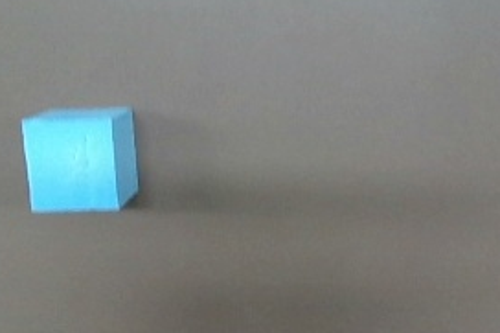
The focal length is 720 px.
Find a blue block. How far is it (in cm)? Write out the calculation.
Position in the image: (78, 159)
Endpoints: (26, 165), (137, 157)
Size in pixels = sqrt((137 - 26)^2 + (165 - 157)^2) = 111 px
Physical size: about 7.5 cm
Distance = focal length * physical size / size in pixels = 720 * 7.5 / 111 = 48.6 cm
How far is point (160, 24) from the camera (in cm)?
48.5
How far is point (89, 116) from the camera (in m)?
0.47
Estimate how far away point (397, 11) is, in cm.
47.6
